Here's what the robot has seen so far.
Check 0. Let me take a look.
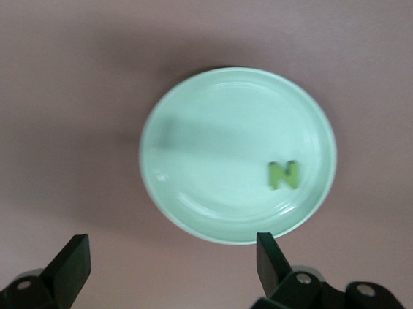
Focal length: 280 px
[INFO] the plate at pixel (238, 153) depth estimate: 31.1 cm
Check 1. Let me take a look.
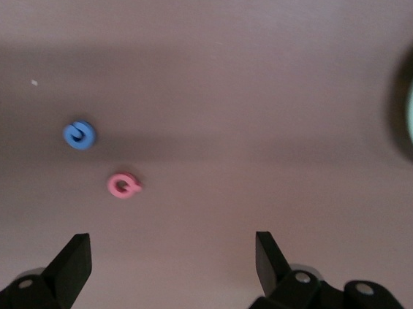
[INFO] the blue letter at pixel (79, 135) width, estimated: 3.6 cm
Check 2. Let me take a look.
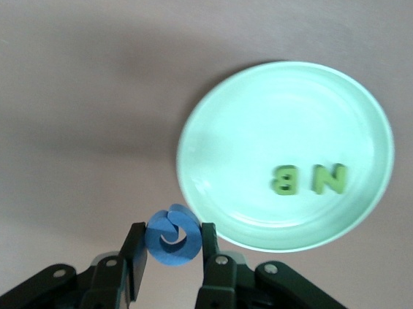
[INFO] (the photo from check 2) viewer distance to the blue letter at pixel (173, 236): 15.1 cm
